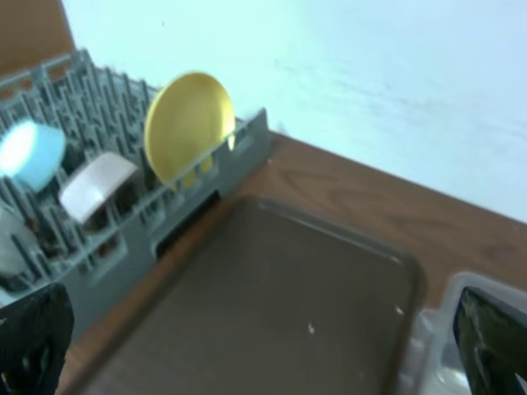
The fingertips would draw level with the brown tray at 281,315 after a forward move of 296 mm.
Measured sideways from the fingers, the position of the brown tray at 281,315 is 27 mm right.
